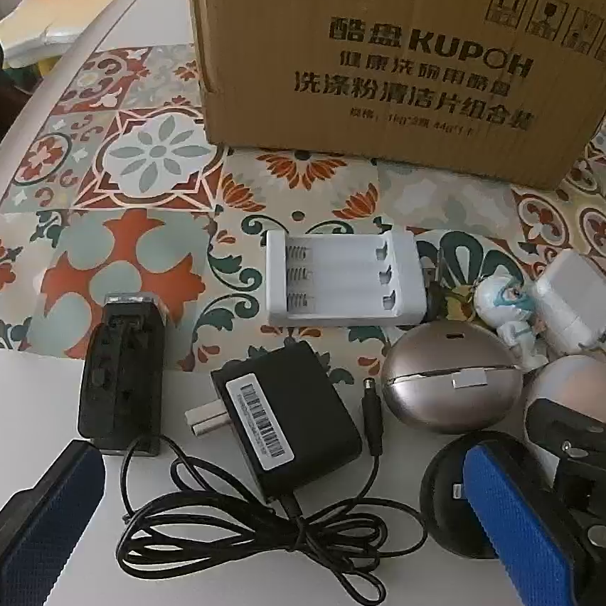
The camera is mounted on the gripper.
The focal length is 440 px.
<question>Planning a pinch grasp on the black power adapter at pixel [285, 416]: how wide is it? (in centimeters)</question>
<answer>I'd say 4.1cm.</answer>
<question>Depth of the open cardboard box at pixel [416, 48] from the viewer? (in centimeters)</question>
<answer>The depth is 17.5cm.</answer>
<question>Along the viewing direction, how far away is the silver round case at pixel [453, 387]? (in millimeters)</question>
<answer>It's roughly 164mm from the lens.</answer>
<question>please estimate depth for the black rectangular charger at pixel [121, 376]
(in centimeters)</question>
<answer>15.7cm from the camera.</answer>
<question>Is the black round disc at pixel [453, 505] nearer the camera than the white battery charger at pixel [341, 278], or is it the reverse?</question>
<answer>Should be the black round disc.</answer>
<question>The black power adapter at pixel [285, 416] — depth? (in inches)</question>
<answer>That's 6.2in.</answer>
